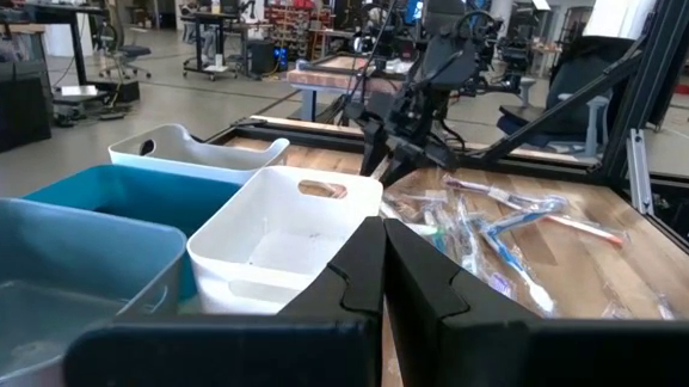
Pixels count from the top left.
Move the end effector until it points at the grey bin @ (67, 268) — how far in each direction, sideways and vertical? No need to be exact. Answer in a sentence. Centering the claw on the grey bin means moving it 26 cm left and 14 cm down.
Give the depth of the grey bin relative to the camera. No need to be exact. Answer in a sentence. In camera coordinates, the grey bin has a depth of 34 cm.
